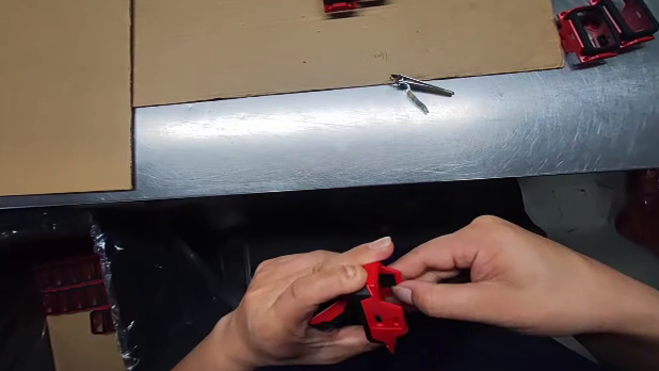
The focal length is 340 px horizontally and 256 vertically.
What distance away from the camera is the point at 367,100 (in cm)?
31.1

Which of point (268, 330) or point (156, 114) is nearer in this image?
point (268, 330)

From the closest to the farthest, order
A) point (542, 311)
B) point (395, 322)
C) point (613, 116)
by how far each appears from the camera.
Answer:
point (542, 311)
point (395, 322)
point (613, 116)

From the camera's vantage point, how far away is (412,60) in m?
0.31

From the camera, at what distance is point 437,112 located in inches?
12.00

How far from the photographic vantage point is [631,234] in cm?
101.9

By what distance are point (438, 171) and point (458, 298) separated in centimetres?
16.0

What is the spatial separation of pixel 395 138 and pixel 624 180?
1.15m

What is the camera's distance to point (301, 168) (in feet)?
1.04

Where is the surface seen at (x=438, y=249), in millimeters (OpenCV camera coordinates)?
(62, 47, 197)

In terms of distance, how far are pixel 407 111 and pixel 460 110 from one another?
4.7cm

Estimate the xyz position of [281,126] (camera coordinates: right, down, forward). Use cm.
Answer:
(-4.7, -7.7, 31.9)

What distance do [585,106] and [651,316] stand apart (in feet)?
0.75

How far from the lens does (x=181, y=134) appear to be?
0.33 meters

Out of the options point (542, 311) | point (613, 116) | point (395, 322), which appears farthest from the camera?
point (613, 116)

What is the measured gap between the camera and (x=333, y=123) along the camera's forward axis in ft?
1.03

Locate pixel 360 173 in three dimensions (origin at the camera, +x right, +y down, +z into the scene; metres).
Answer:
(0.028, -0.016, 0.311)

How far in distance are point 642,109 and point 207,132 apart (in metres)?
0.40

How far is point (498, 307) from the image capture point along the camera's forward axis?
0.17 m

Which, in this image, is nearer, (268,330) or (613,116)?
(268,330)

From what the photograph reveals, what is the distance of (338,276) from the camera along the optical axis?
184 millimetres

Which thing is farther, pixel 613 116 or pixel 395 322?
pixel 613 116

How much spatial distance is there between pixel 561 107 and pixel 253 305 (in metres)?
0.33
